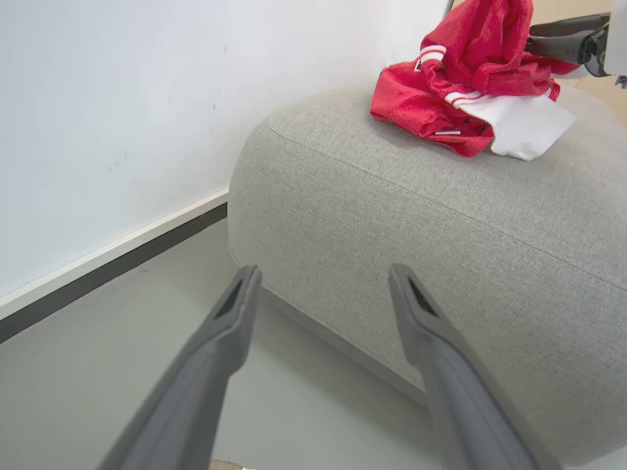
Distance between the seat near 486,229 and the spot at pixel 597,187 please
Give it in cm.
14.9 centimeters

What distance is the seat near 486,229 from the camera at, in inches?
11.7 inches

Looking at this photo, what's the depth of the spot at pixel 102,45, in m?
0.411 meters

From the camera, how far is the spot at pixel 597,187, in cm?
32.7 centimeters

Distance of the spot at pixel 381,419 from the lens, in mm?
450 millimeters

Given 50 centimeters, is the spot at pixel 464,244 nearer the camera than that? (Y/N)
Y

